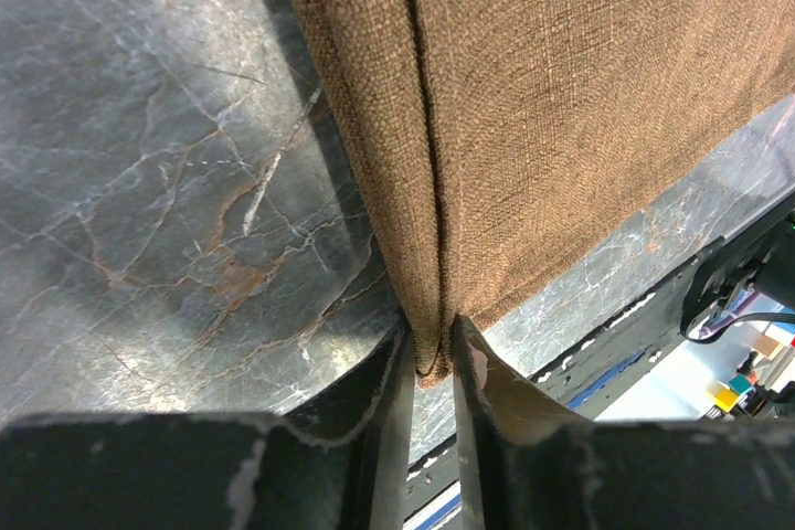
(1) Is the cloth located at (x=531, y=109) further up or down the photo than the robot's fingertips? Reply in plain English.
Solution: The cloth located at (x=531, y=109) is further up in the photo.
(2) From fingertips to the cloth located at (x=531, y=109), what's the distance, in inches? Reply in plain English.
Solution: From the fingertips, the distance to the cloth located at (x=531, y=109) comes to 2.7 inches.
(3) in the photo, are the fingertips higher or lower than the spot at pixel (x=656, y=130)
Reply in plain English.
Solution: In the photo, the fingertips appear lower than the spot at pixel (x=656, y=130).
